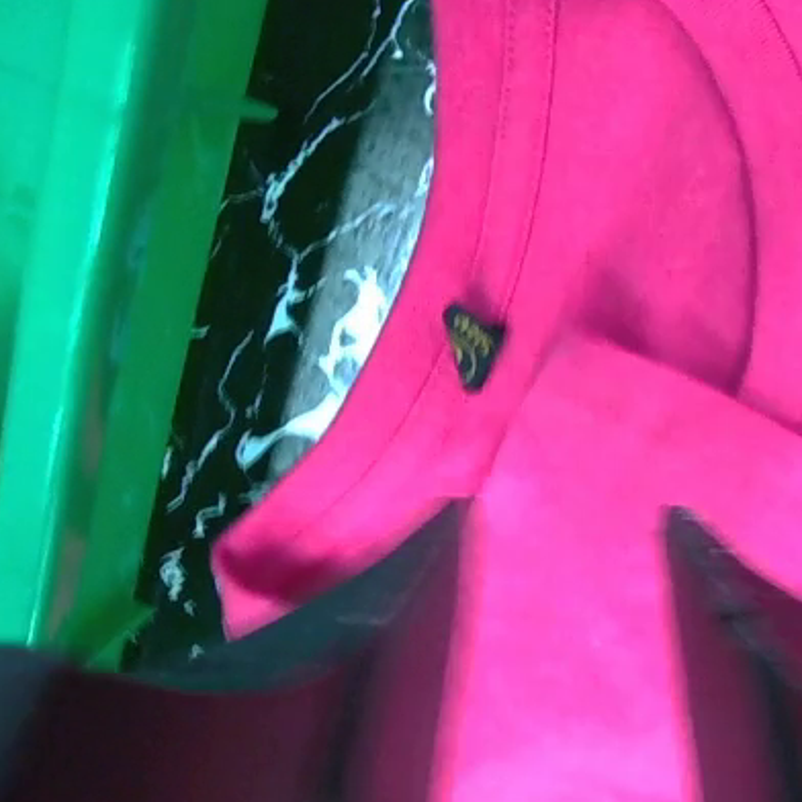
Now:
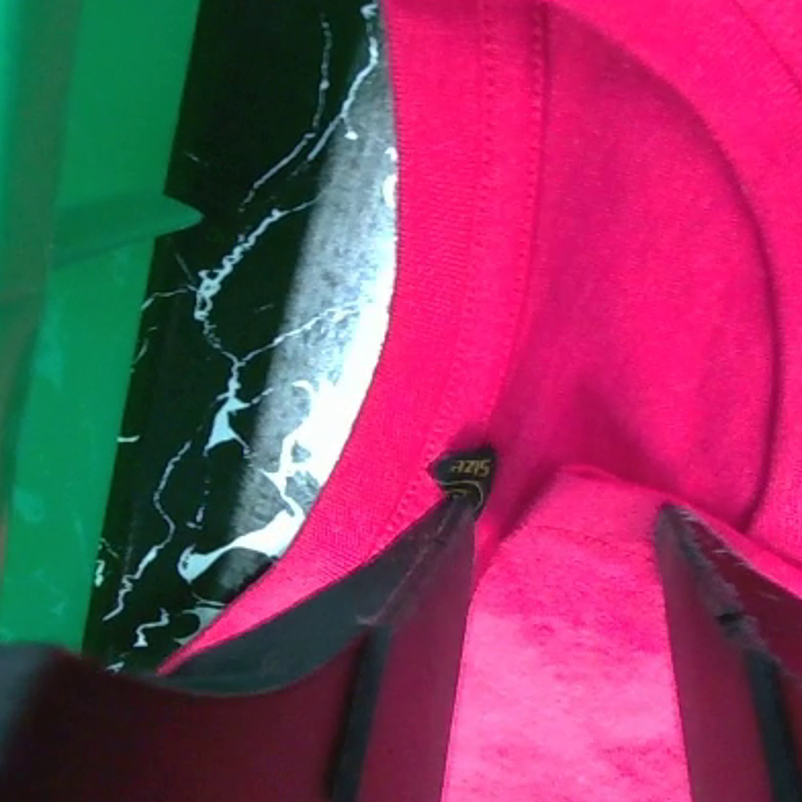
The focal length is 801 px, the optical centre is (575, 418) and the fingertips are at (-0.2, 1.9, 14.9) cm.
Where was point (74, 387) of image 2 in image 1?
[157, 285]
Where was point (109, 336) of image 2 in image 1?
[189, 236]
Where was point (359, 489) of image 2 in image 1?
[397, 364]
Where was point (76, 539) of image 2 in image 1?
[148, 429]
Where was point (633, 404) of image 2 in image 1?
[634, 280]
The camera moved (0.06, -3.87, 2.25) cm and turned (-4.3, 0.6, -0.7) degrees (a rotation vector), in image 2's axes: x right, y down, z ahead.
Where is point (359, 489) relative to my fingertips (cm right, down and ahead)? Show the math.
In image 1: (397, 364)
Lens distortion: small
Without the rotation = (397, 364) rotated by (4.3, -0.6, 0.7) degrees = (388, 301)
Shift in y = 301 - 489 = -188 px
Pixels from centre = 301 - 418 = -117 px
Depth = (focal length * move down - pixels from centre * move ahead) / shift = (801 * (-3.87) - (-117) * 2.25) / (-188) = (-3099.87 - (-263.25)) / (-188) = -2836.62 / (-188) = 15.1 cm
Right of the camera = (x - centre x) * depth / focal length = (359 - 575) * 15.1 / 801 = -4.1 cm
Down from the camera = (y - centre y) * depth / focal length = (489 - 418) * 15.1 / 801 = 1.3 cm
From the fingertips = (right, down, depth) - fingertips = (-4.1, 1.3, 15.1) - (-0.2, 1.9, 14.9) = (-3.9, -0.6, 0.2) cm
Would closing now pinch that exact spot? maybe
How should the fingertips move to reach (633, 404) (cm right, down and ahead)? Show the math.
In image 1: (634, 280)
Lens distortion: small
Without the rotation = (634, 280) rotated by (4.3, -0.6, 0.7) degrees = (629, 218)
Shift in y = 218 - 404 = -186 px
Pixels from centre = 218 - 418 = -200 px
Depth = (focal length * move down - pixels from centre * move ahead) / shift = (801 * (-3.87) - (-200) * 2.25) / (-186) = (-3099.87 - (-450)) / (-186) = -2649.87 / (-186) = 14.2 cm
Right of the camera = (x - centre x) * depth / focal length = (633 - 575) * 14.2 / 801 = 1.0 cm
Down from the camera = (y - centre y) * depth / focal length = (404 - 418) * 14.2 / 801 = -0.2 cm
From the fingertips = (right, down, depth) - fingertips = (1.0, -0.2, 14.2) - (-0.2, 1.9, 14.9) = (1.2, -2.1, -0.7) cm
Would closing now pinch that exact spot? no
